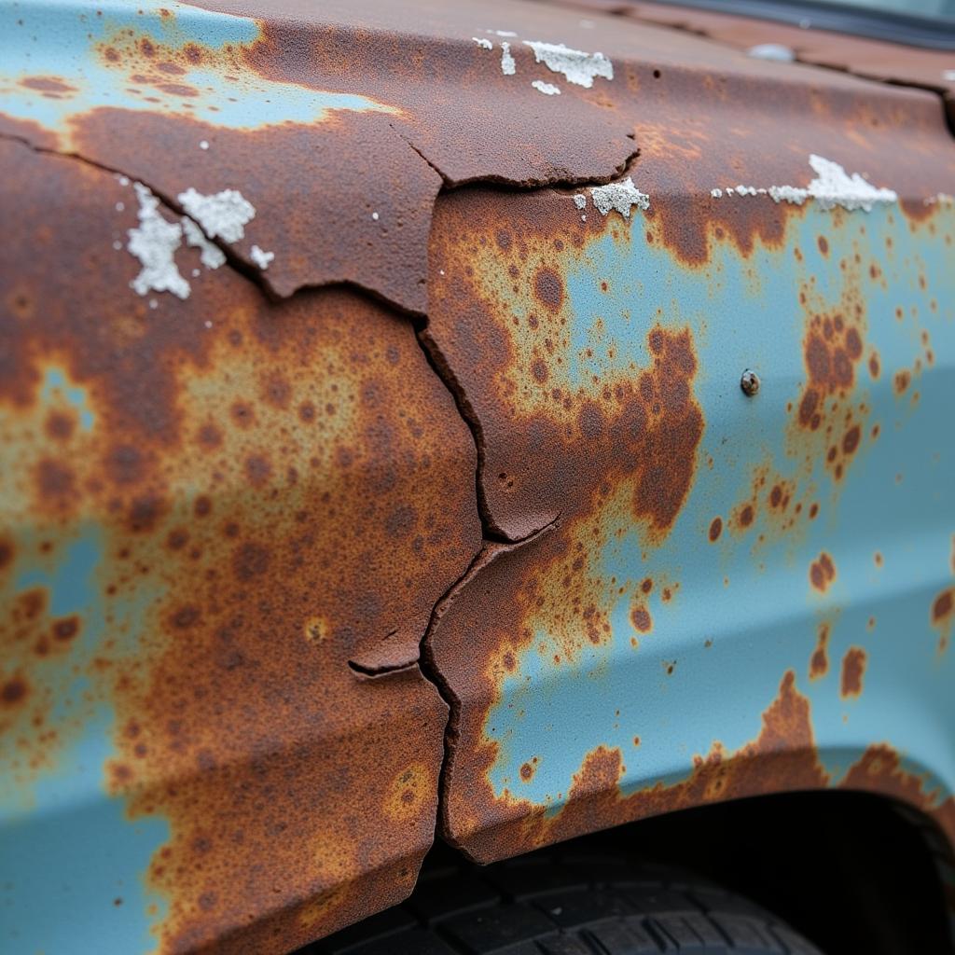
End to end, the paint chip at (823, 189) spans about eight centimetres.
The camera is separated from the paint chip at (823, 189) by seventy-five centimetres.
